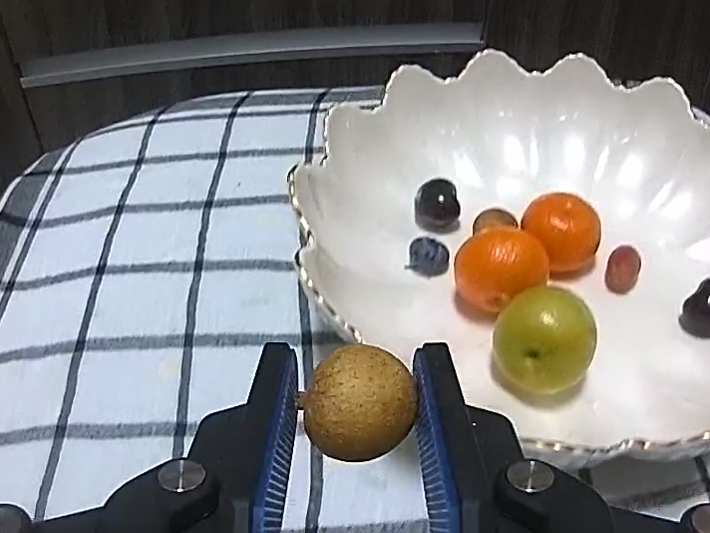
**5 centimetres: is the small brown fruit at pixel column 358, row 402 wider than that? Reply YES or NO.**
NO.

**How far are the white scalloped bowl at pixel column 679, row 187 and the checked cloth at pixel column 125, row 290 from each other? (Unit: cm)**
34.2 centimetres.

